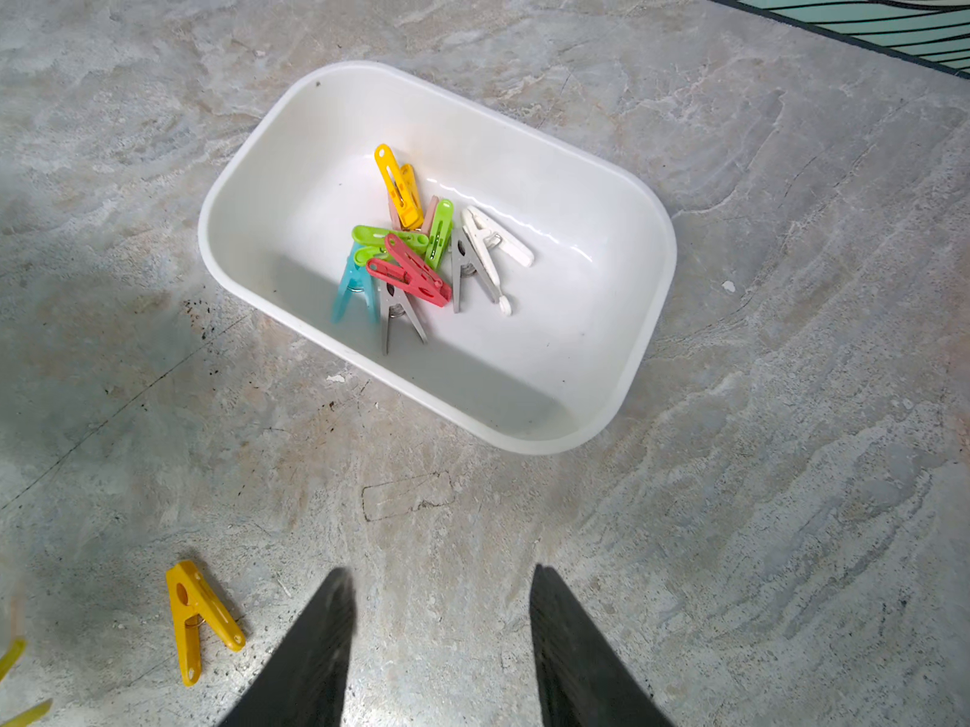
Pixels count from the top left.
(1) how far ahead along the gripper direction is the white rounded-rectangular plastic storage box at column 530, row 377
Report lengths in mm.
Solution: That'd be 170 mm.
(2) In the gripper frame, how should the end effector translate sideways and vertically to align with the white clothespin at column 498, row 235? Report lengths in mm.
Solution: You'd move 44 mm right and 32 mm up.
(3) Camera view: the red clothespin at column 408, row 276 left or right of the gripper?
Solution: Left!
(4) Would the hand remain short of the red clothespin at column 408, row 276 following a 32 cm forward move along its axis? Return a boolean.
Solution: False
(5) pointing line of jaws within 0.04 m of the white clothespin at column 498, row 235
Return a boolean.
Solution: False
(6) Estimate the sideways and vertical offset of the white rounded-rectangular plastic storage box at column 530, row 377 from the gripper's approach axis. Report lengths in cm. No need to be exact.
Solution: You'd move 6 cm right and 4 cm down.
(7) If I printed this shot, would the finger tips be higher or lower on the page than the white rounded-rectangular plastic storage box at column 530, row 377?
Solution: The finger tips are lower in the shot.
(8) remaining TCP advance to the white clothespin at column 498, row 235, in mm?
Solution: 232 mm more.
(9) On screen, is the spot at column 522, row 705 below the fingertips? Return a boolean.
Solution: True.
